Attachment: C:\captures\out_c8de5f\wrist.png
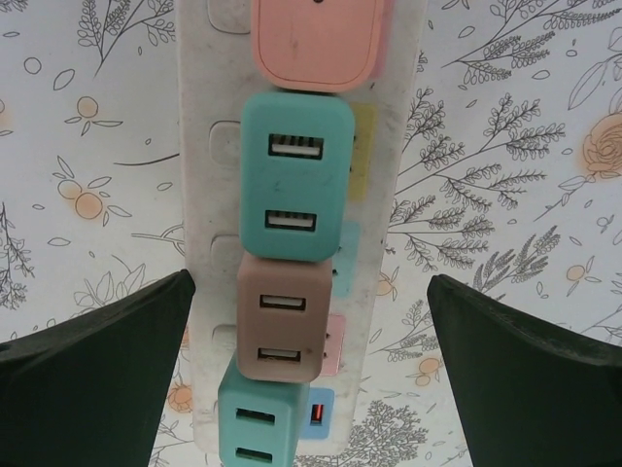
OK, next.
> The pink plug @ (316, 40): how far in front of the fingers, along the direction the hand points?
1.0 cm.
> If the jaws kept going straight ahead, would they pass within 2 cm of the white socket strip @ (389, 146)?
No.
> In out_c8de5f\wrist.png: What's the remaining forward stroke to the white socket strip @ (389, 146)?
2.7 cm.
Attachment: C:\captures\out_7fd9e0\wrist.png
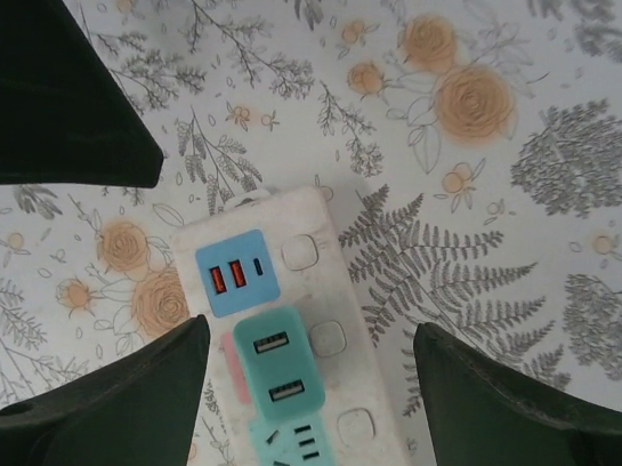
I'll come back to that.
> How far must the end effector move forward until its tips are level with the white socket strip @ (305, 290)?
4.6 cm.
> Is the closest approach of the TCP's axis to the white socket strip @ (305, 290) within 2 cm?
No.
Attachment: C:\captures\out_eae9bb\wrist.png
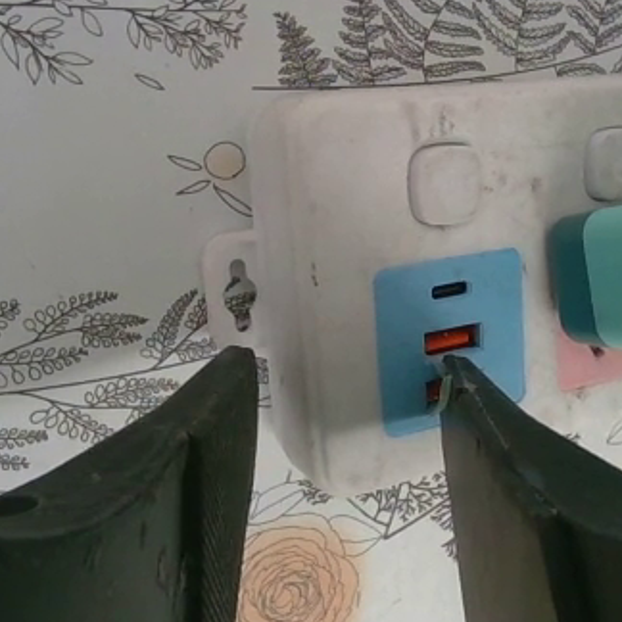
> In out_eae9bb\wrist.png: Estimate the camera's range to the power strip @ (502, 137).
14.4 cm.
